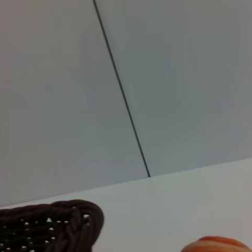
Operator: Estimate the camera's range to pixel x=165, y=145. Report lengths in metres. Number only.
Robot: 0.510
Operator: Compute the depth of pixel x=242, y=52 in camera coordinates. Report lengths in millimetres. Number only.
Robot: 435
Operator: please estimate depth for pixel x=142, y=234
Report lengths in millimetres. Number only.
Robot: 403
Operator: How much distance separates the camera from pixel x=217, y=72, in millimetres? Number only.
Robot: 450
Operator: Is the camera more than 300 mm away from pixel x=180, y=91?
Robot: yes
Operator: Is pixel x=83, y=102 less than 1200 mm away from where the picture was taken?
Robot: yes
